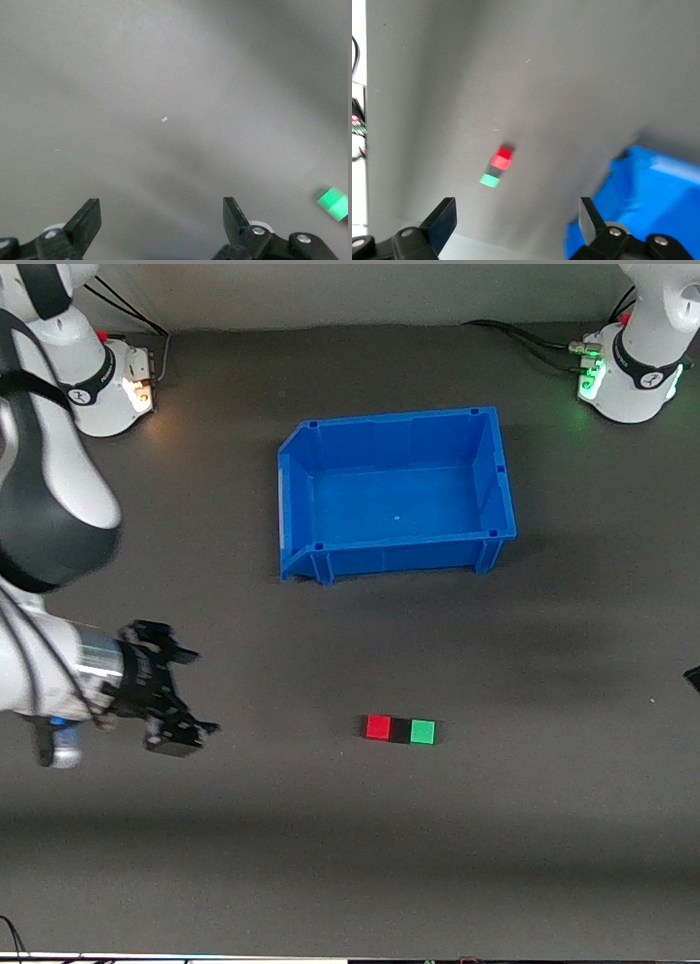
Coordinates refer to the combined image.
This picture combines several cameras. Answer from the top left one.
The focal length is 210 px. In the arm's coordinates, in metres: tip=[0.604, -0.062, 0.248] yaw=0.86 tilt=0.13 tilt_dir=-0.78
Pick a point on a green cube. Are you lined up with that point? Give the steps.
Green cube: at (333, 203)
Spot straight below the gripper: (171, 136)
Offset right in the image ≈ 0.332 m
Offset up in the image ≈ -0.147 m
Image right, in the arm's axes = (cos(yaw), sin(yaw)) = (cos(0.86), sin(0.86)) = (0.652, 0.758)
Image up, in the arm's axes = (-sin(yaw), cos(yaw)) = (-0.758, 0.652)
Move = offset right · image right + offset up · image up = 0.332 · (0.652, 0.758) + (-0.147) · (-0.758, 0.652) = (0.328, 0.156) m
Goal = tip + move = (0.604, -0.062) + (0.328, 0.156) = (0.932, 0.094) m
Distance to move = √(0.328² + 0.156²) = 0.363 m
Lined up (within 0.02 m)? 0.363 ≥ 0.02, so no
